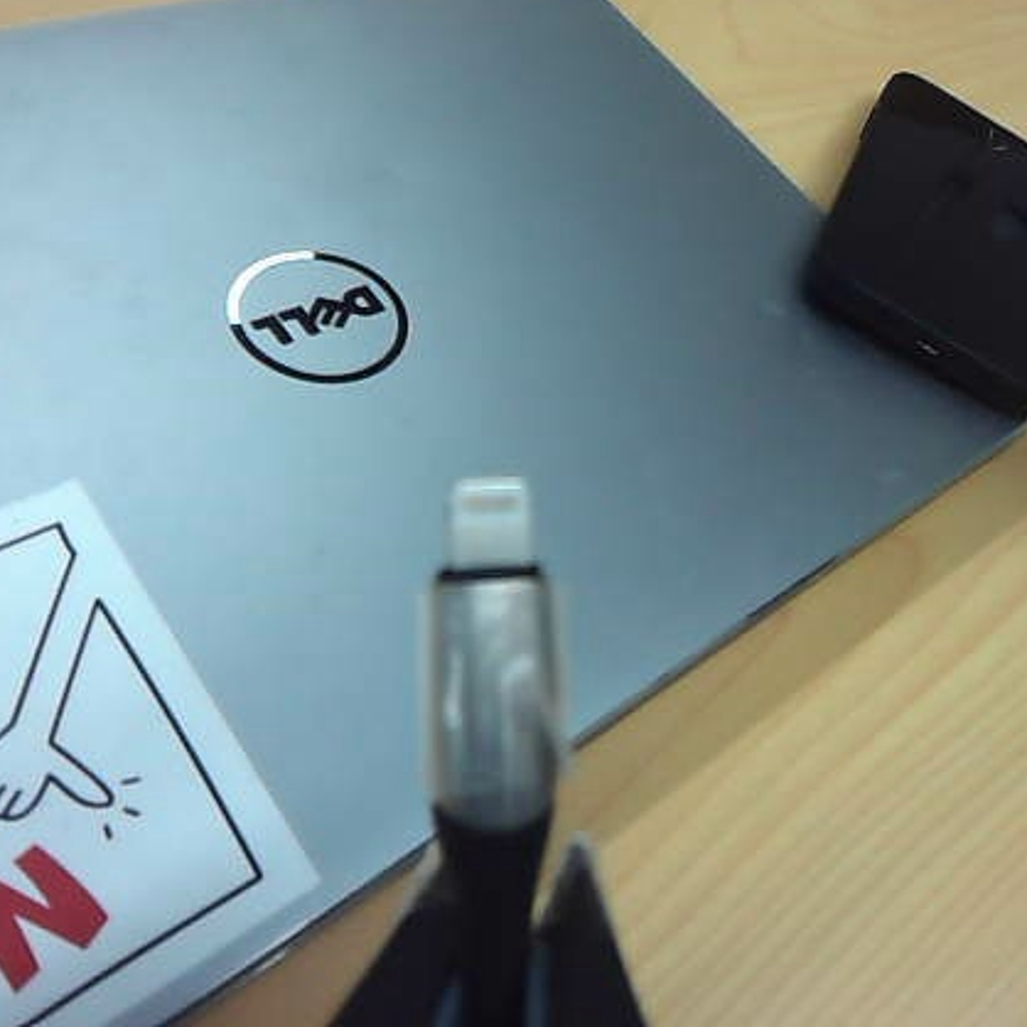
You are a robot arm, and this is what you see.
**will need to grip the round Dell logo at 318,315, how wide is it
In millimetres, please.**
roughly 39 mm

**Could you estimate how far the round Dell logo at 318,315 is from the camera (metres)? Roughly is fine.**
roughly 0.26 m

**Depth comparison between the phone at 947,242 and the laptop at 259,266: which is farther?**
the phone

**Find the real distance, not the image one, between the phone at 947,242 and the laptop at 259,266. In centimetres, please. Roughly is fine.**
roughly 20 cm

